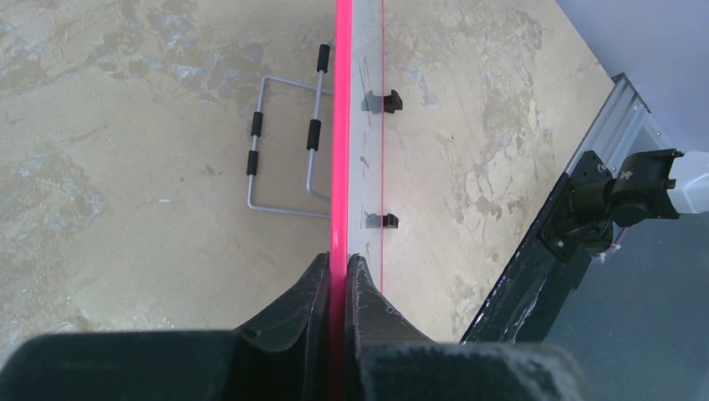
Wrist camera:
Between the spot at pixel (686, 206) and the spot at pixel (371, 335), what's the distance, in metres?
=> roughly 0.522 metres
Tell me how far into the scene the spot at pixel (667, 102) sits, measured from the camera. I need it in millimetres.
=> roughly 661 millimetres
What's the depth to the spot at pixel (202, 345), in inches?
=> roughly 1.3 inches
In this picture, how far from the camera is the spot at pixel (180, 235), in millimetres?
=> roughly 356 millimetres
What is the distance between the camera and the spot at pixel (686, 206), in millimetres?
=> roughly 423 millimetres
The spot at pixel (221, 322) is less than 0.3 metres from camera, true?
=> no
